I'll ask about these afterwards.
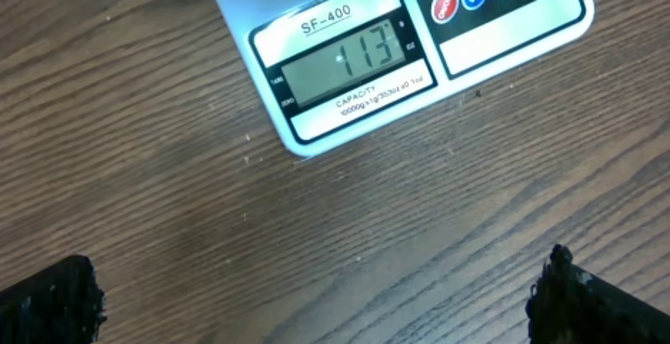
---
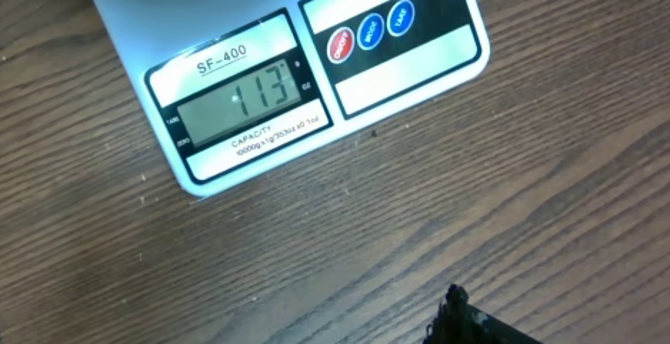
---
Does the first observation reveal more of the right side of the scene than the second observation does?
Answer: No
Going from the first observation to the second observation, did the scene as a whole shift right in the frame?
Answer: No
